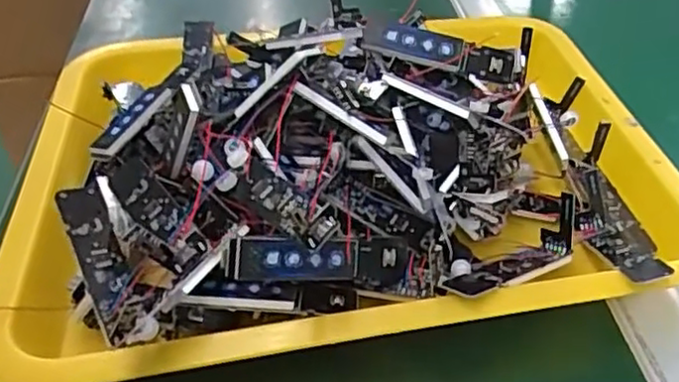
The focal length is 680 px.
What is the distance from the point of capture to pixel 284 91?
316mm

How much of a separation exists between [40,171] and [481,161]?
0.231 metres

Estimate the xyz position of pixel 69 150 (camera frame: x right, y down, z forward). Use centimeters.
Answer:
(-14.2, -2.2, 38.5)

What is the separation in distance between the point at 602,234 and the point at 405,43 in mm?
139

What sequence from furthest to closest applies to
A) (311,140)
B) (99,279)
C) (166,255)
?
(311,140) → (99,279) → (166,255)

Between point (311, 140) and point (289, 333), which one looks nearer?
point (289, 333)

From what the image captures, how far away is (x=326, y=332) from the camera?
0.280 metres

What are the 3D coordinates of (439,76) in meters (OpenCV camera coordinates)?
(0.050, -0.057, 0.334)

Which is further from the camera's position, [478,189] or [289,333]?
[478,189]

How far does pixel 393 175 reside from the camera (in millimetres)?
328

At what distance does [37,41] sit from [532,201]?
40.35 inches

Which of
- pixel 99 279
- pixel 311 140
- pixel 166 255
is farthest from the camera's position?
pixel 311 140

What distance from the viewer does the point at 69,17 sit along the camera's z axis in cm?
111.9

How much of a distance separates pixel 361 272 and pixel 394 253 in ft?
0.055

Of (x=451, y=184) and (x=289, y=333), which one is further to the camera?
(x=451, y=184)

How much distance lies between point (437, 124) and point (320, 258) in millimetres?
95

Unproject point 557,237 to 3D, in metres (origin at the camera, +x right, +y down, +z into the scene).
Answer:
(0.107, 0.023, 0.326)

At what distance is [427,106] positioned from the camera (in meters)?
0.330

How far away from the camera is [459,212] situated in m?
0.323

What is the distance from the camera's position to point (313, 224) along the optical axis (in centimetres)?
27.6

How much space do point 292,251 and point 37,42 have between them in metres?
1.023

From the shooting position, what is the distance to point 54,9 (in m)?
1.122

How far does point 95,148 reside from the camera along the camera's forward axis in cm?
37.4
